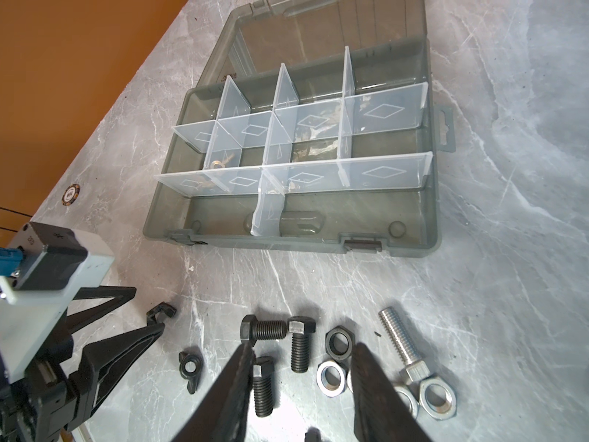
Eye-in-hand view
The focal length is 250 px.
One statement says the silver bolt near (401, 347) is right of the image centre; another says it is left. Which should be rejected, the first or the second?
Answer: the second
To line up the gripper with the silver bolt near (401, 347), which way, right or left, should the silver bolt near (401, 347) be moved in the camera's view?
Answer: left
